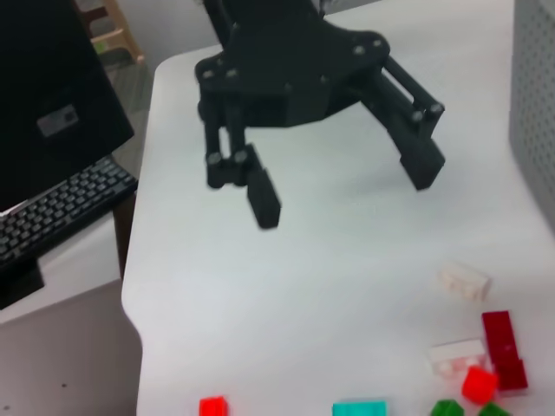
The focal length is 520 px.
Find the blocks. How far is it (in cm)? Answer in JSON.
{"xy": [498, 342], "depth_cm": 30.9}
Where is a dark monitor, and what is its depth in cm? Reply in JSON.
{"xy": [43, 96], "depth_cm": 64.6}
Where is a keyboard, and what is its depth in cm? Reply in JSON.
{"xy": [60, 213], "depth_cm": 78.8}
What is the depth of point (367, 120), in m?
0.498
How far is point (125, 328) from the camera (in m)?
0.771
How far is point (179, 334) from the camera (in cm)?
37.7
